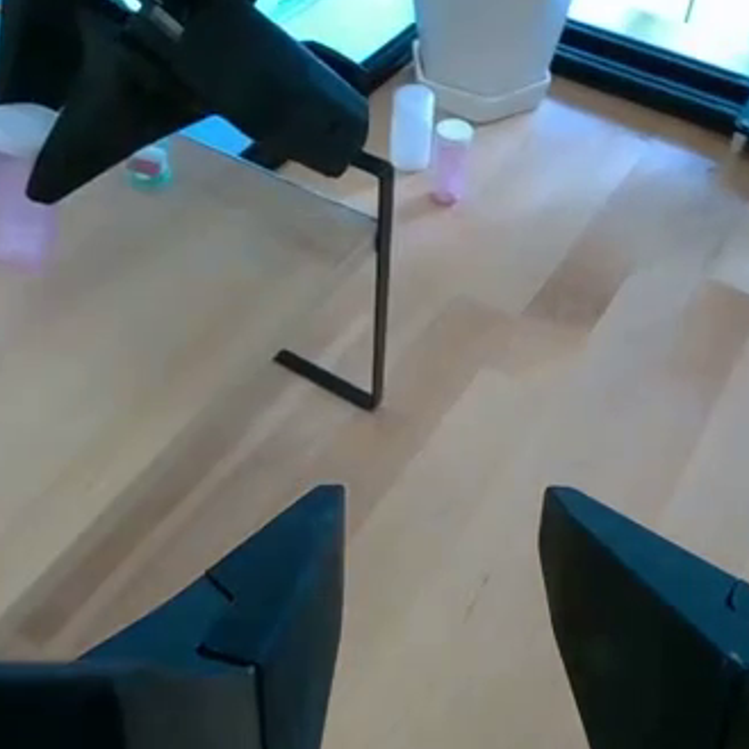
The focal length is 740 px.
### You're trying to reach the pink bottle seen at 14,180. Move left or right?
left

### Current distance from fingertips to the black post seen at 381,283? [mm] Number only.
281

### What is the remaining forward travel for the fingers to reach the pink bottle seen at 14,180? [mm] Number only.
196

